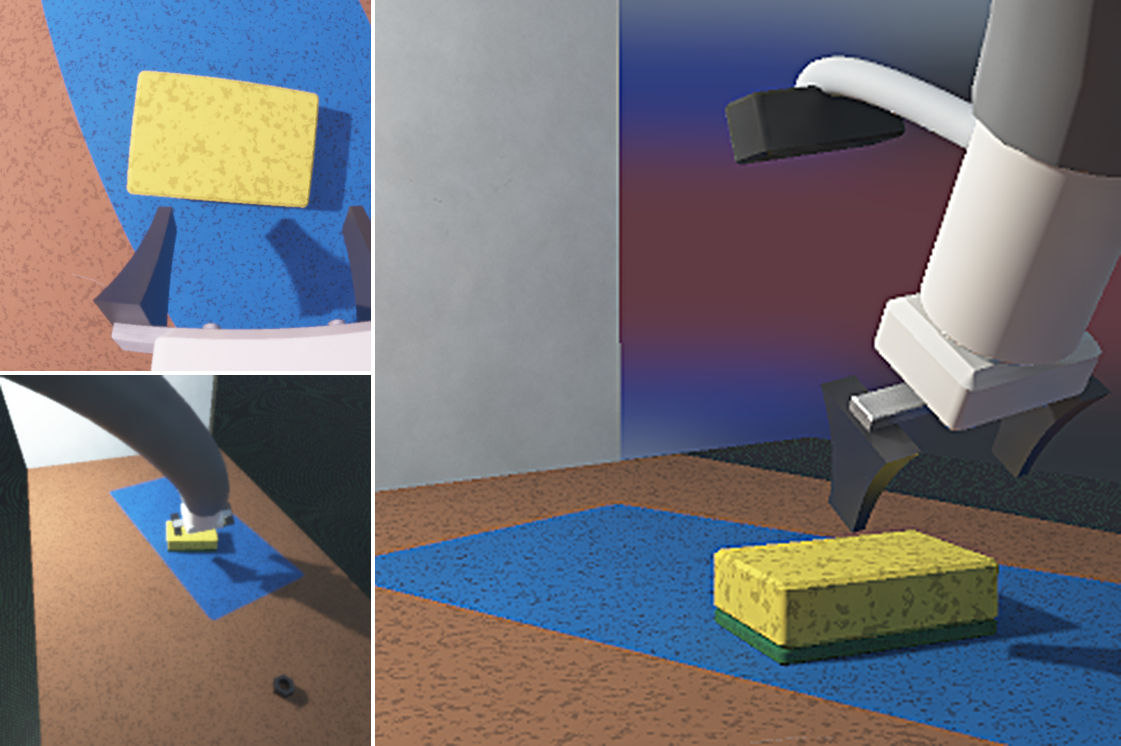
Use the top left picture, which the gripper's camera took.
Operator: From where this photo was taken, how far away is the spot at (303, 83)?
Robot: 184 mm
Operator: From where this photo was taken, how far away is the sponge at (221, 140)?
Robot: 157 mm
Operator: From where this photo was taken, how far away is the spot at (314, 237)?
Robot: 194 mm
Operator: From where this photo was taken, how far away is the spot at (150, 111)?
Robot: 155 mm
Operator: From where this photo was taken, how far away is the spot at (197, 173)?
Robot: 158 mm
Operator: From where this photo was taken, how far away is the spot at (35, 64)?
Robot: 182 mm
